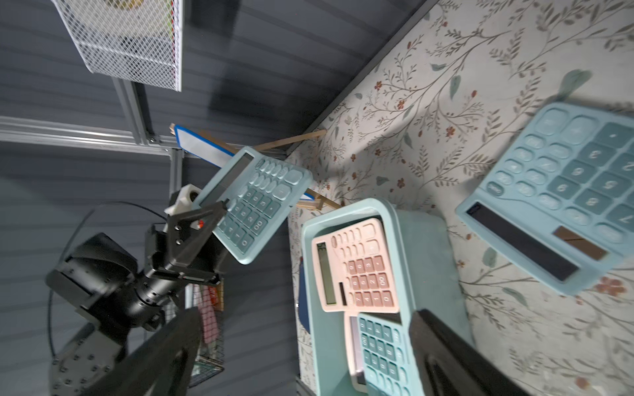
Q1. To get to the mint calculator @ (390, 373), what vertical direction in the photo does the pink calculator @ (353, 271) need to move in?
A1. down

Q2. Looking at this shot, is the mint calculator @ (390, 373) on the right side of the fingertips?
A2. yes

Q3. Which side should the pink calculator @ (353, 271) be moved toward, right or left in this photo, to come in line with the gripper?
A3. left

